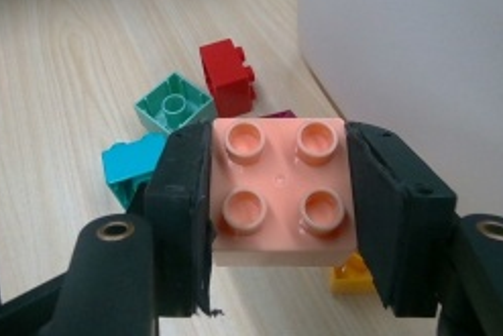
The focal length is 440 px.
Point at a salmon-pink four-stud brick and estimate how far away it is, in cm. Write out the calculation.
Location: (280, 190)
Edge pixels: (284, 119), (284, 265)
Span in pixels = 265 - 119 = 146 px
Actual span ≈ 3.5 cm
Distance from the camera = focal length × actual span / span in pixels = 440 × 3.5 / 146 = 10.5 cm
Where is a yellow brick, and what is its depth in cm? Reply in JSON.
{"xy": [353, 273], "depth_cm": 19.0}
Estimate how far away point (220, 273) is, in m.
0.207
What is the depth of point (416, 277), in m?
0.075
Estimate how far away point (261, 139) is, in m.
0.103
